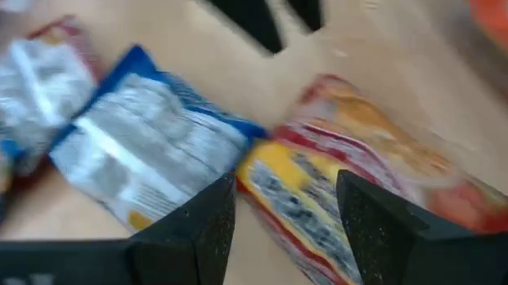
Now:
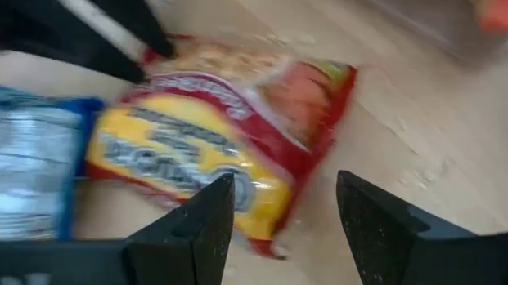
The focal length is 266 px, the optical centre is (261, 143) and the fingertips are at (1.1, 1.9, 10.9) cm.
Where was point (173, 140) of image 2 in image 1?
[325, 201]
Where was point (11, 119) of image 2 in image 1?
[193, 121]
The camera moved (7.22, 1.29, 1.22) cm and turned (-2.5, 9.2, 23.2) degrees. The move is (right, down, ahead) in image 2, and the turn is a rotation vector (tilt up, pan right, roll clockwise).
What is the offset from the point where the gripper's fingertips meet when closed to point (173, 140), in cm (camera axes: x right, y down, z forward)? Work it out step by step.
Same point in image 1: (325, 201)
Lens distortion: small
Corrected for the turn = (325, 201) rotated by (2.5, -9.2, -23.2) degrees = (297, 167)
Parallax in x = 297 - 173 = 124 px
Pixels from centre = 297 - 261 = 36 px
Depth = (focal length * move right - pixels from centre * move ahead) / parallax = (266 * 7.22 - 36 * 1.22) / 124 = (1920.52 - 43.92) / 124 = 1876.6 / 124 = 15.1 cm
Right of the camera = (x - centre x) * depth / focal length = (173 - 261) * 15.1 / 266 = -5.0 cm
Down from the camera = (y - centre y) * depth / focal length = (140 - 143) * 15.1 / 266 = -0.2 cm
Offset = (right, down, depth) - fingertips = (-5.0, -0.2, 15.1) - (1.1, 1.9, 10.9) = (-6.1, -2.1, 4.2) cm
Would closing now pinch that exact spot? no
